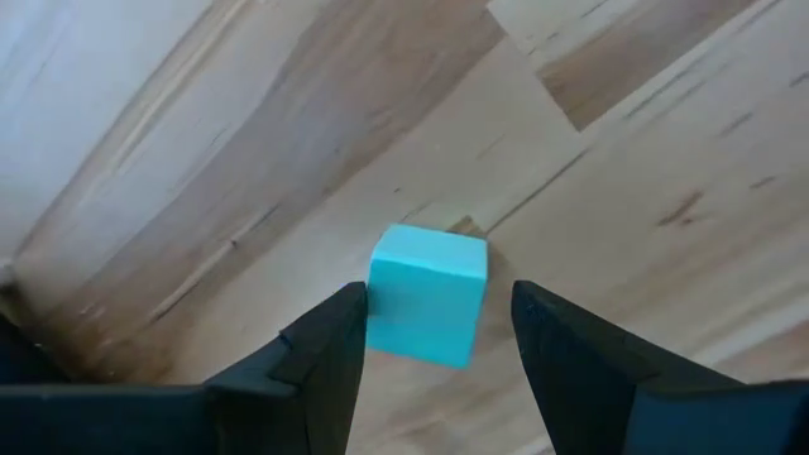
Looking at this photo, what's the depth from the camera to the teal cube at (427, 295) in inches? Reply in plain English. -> It's roughly 4.2 in from the lens.
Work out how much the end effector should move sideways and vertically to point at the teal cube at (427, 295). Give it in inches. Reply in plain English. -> Jog 0.2 in left and 0.1 in up.
